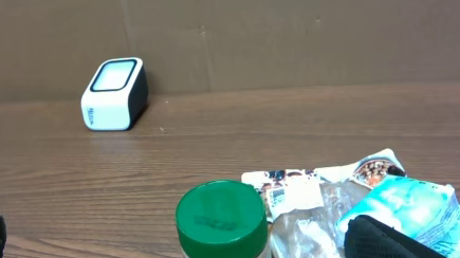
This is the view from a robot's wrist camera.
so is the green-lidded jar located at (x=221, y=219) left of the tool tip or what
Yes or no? no
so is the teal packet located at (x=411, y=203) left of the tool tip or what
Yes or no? no
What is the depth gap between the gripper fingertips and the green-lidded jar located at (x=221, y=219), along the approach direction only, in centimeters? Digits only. 11.1
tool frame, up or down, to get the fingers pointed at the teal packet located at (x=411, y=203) down
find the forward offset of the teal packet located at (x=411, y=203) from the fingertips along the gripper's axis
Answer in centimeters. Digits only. 11.7
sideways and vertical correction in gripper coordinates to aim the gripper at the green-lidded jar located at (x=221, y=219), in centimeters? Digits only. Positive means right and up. (2.7, -9.9)
